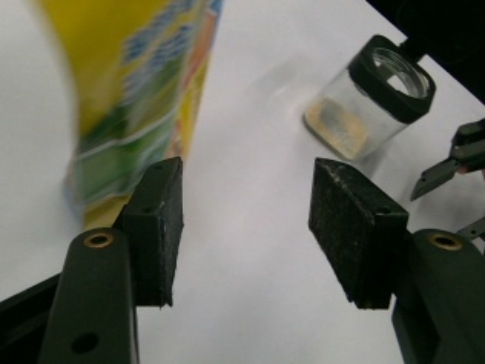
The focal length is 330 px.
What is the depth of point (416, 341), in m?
0.063
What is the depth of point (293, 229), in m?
0.262
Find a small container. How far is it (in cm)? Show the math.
Location: (373, 100)
Opposite edges: (330, 147), (412, 61)
Span in the image = √((412 - 330)² + (147 - 61)²) = 119 px
True span ≈ 10.3 cm
Depth = focal length × true span / span in the image = 330 × 10.3 / 119 = 28.6 cm
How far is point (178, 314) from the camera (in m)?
0.197
